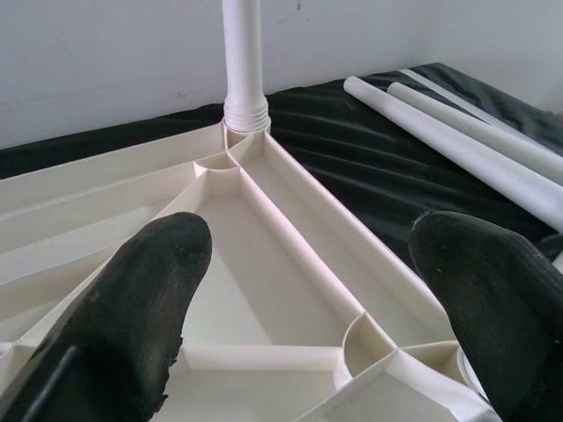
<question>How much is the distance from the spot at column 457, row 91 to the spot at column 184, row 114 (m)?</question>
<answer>0.533</answer>
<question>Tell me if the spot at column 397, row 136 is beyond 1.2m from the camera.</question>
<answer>No</answer>
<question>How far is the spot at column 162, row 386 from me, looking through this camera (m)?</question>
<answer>0.075</answer>
